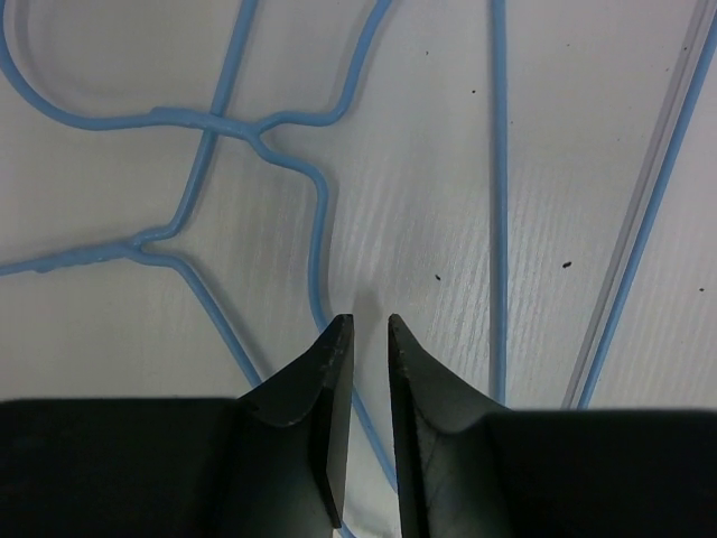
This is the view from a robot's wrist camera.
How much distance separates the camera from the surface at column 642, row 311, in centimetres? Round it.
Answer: 17 centimetres, roughly.
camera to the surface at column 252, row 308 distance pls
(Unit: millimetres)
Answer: 157 millimetres.
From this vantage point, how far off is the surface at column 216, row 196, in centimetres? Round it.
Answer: 15 centimetres from the camera.
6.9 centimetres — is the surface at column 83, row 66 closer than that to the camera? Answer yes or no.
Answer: No
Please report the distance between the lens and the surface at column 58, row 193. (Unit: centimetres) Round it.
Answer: The depth is 14 centimetres.
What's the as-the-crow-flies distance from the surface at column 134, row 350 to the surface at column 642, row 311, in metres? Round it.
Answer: About 0.19 metres apart.
